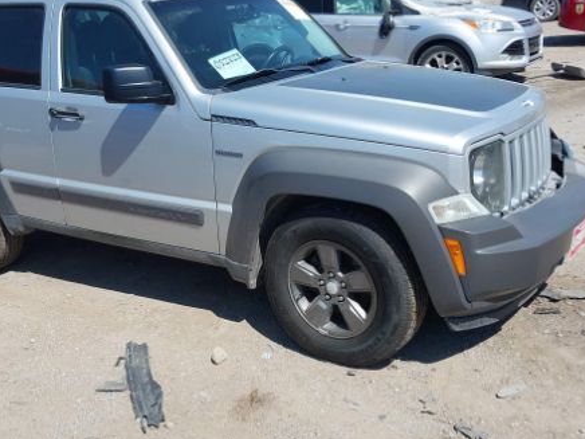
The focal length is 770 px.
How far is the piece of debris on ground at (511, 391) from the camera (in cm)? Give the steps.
Opposite edges: (495, 394), (526, 387)
True size ≈ 15.3 cm
Size in pixels = √((526 - 495)² + (394 - 387)²) = 32 px
Distance = focal length × true size / size in pixels = 770 × 15.3 / 32 = 368.2 cm
